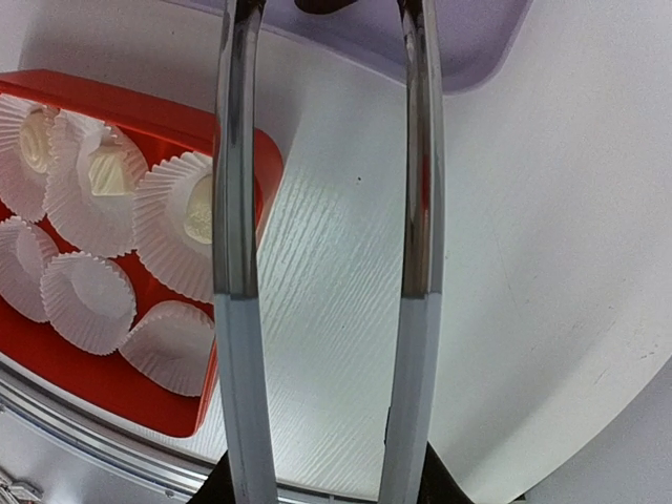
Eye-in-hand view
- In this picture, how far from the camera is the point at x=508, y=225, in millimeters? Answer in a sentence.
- The point at x=508, y=225 has a depth from the camera of 187 millimeters.
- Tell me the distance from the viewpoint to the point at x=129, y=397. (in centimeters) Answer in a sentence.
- The camera is separated from the point at x=129, y=397 by 20.5 centimeters.
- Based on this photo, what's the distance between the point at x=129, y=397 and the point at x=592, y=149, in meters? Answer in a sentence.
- The segment joining the point at x=129, y=397 and the point at x=592, y=149 has a length of 0.329 meters.
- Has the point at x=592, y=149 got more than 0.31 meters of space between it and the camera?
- No
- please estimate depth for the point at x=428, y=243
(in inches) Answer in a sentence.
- Measured from the camera, the point at x=428, y=243 is 2.3 inches away.
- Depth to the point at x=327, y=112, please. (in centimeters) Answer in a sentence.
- The point at x=327, y=112 has a depth from the camera of 16.5 centimeters.
